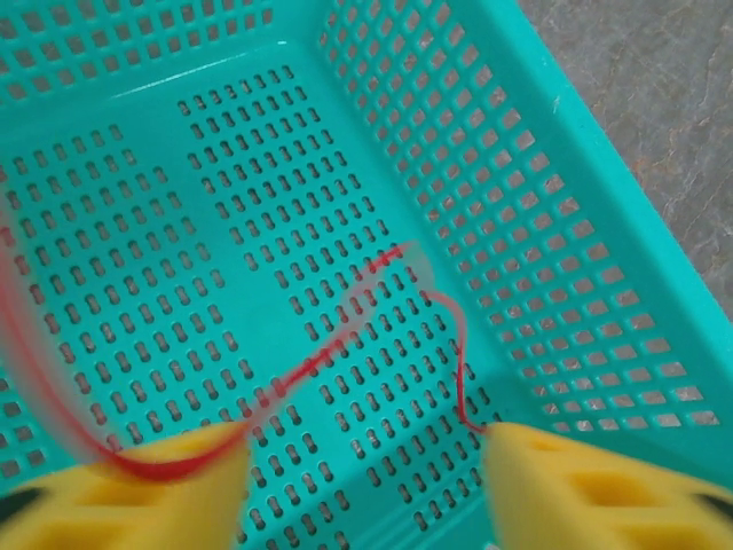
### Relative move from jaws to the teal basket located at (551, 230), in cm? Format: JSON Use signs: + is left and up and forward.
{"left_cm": -7.7, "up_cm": 0.7, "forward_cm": 10.9}

